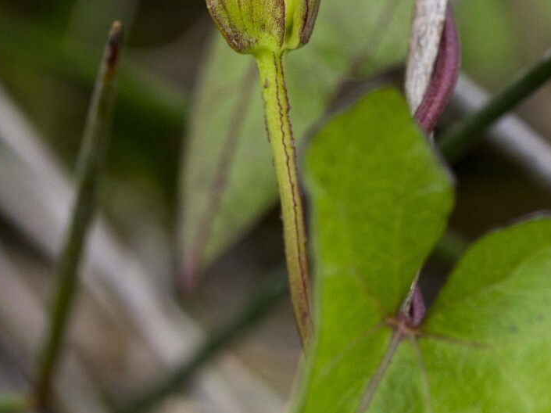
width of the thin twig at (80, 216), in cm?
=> 0.3 cm
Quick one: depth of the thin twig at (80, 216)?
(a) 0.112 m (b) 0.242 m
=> b
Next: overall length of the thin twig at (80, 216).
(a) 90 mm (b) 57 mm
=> b
